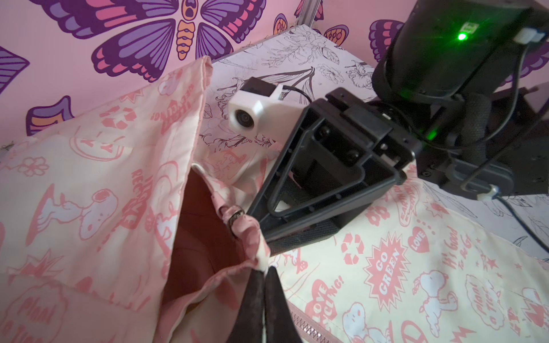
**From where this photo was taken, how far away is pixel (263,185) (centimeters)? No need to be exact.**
About 12 centimeters

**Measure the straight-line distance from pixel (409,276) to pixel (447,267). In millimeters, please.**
About 66 millimeters

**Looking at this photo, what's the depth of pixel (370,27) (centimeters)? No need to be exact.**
About 50 centimeters

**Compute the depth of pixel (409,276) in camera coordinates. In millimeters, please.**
About 219 millimeters

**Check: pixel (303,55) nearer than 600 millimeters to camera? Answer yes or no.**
Yes

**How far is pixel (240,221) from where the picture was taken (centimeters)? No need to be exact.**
About 10 centimeters

